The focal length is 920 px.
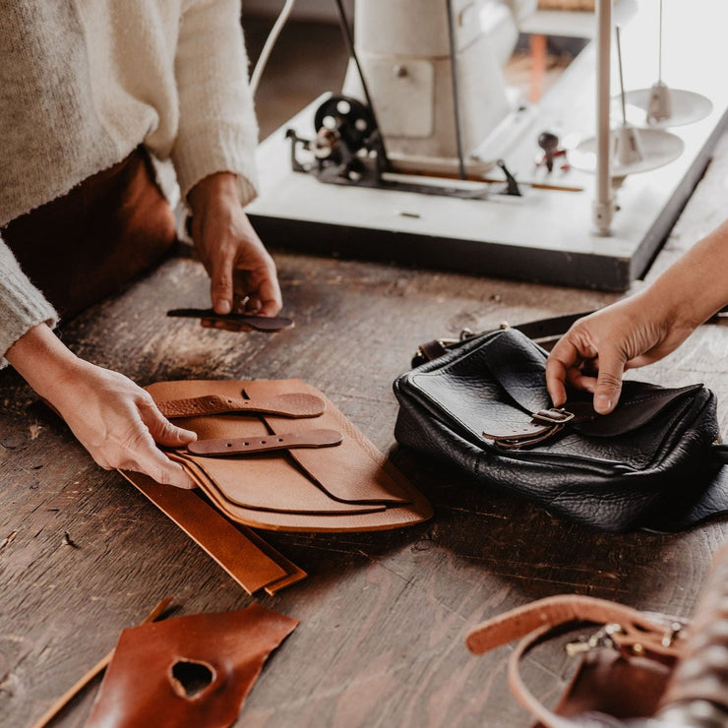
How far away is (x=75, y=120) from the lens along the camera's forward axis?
125cm

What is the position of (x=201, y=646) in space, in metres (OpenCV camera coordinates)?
(-0.15, 0.26, 0.85)

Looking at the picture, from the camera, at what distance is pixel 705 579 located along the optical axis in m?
0.89

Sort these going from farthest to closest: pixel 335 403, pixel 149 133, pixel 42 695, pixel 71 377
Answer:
pixel 149 133
pixel 335 403
pixel 71 377
pixel 42 695

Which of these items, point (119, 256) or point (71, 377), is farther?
point (119, 256)

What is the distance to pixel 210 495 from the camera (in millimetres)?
962

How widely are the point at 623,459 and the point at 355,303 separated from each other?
0.63 metres

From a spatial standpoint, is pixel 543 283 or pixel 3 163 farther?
pixel 543 283

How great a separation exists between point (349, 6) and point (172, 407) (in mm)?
3409

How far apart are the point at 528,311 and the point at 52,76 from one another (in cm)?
75

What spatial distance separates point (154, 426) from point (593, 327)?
1.69 feet

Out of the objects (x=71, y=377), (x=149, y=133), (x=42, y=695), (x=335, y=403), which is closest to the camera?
(x=42, y=695)

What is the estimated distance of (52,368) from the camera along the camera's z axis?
1.04 meters

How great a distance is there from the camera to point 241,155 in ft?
4.86

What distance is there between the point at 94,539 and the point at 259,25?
375 centimetres

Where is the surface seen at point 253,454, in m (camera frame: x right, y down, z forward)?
(-0.13, 0.10, 1.05)

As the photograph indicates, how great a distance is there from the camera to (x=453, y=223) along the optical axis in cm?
158

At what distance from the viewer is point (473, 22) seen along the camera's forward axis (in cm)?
170

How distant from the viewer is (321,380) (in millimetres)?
1273

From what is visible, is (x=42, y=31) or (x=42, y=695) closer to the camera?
(x=42, y=695)

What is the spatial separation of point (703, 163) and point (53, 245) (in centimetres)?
123

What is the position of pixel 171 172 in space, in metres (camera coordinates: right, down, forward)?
(-0.34, -0.33, 1.61)

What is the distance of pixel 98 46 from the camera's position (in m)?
1.31
